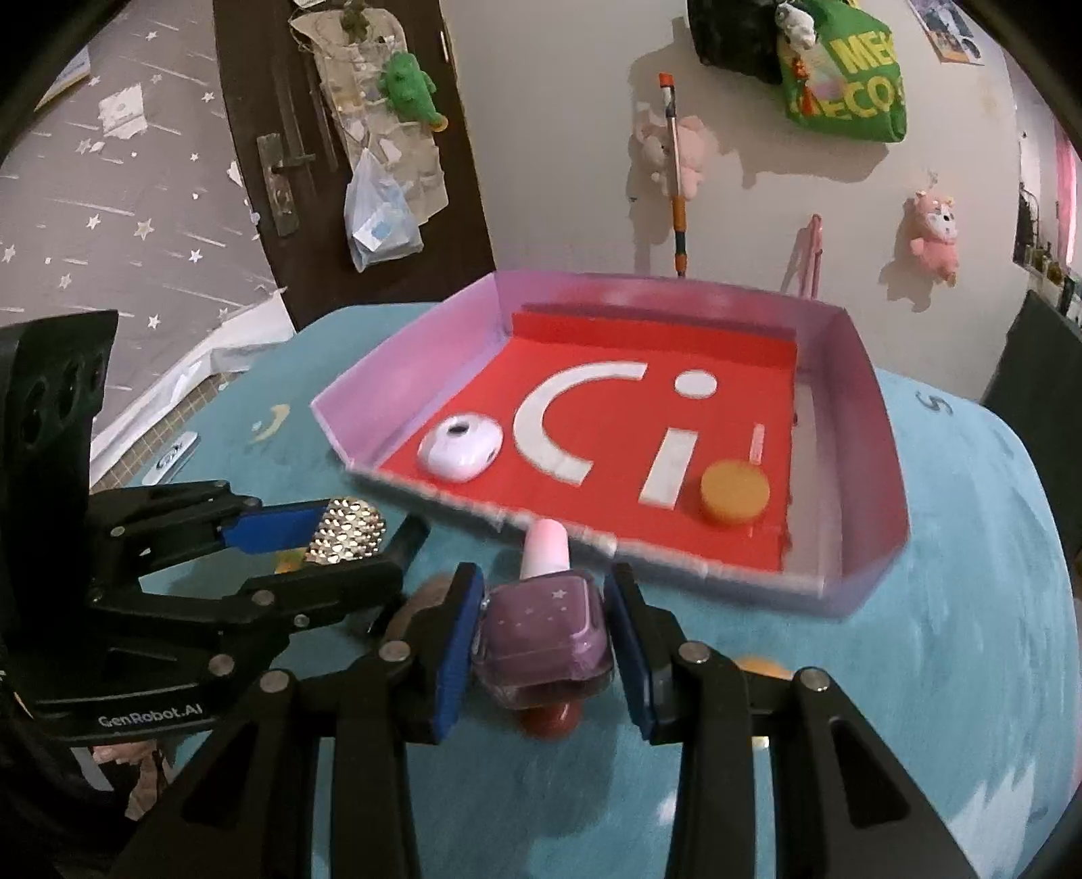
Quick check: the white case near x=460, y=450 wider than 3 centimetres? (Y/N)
Y.
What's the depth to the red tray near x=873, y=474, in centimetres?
15.4 centimetres.
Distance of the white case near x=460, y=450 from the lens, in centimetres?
24.0 centimetres.
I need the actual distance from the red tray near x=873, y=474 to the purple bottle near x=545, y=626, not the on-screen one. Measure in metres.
0.173 metres.
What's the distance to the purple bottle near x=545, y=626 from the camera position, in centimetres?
10.0 centimetres.
